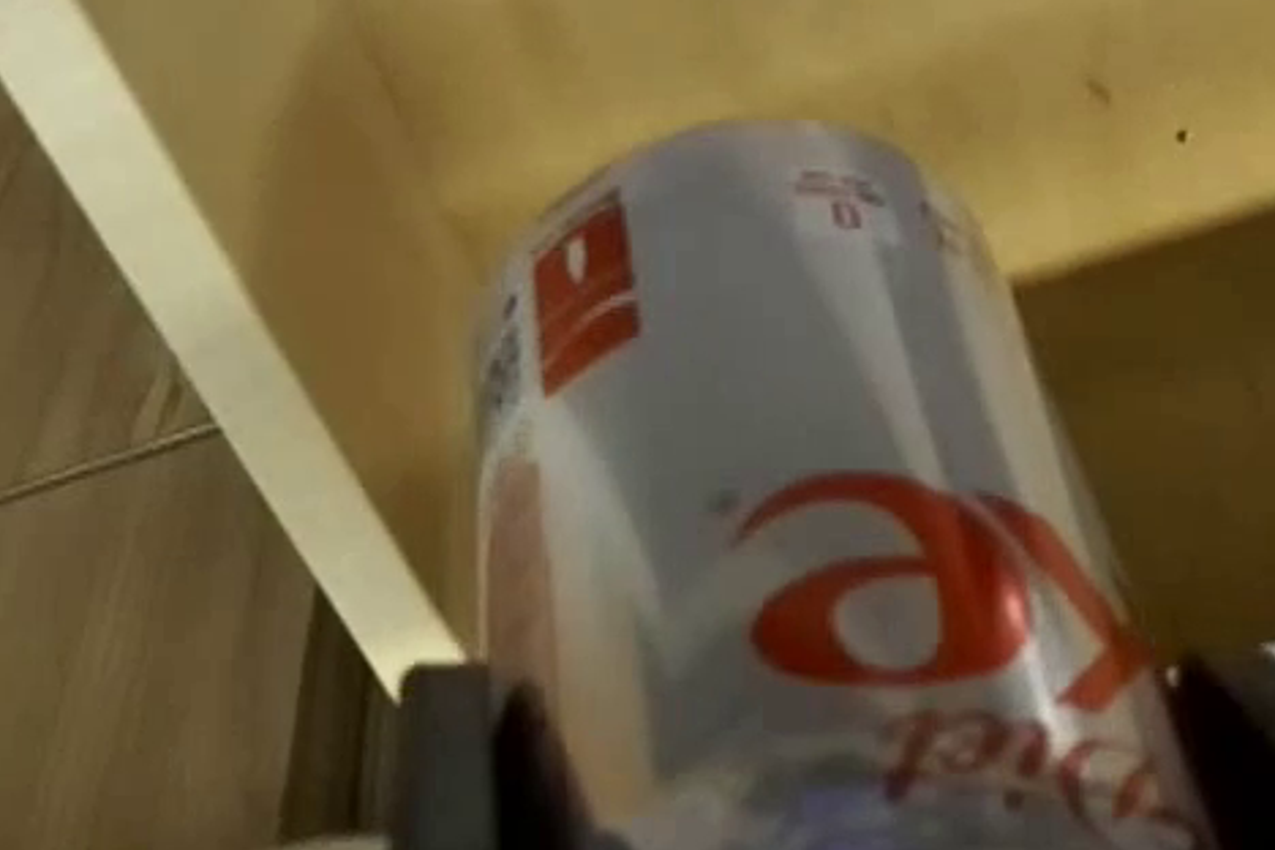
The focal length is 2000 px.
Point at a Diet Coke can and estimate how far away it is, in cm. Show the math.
Location: (802, 600)
Edge pixels: (595, 808), (1119, 600)
Span in the image = sqrt((1119 - 595)^2 + (808 - 600)^2) = 564 px
Physical span ≈ 4.3 cm
Distance = focal length * physical span / span in the image = 2000 * 4.3 / 564 = 15.2 cm
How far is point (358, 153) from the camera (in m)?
0.290
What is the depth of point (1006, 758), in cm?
13.4
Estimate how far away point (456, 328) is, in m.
0.315
